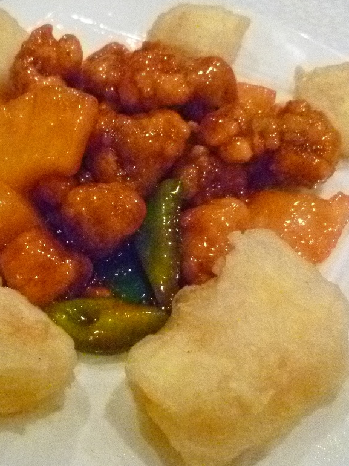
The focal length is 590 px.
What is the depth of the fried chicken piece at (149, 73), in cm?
31.7
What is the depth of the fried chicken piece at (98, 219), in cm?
26.0
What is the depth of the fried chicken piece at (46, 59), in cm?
32.3
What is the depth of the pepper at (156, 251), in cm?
26.1
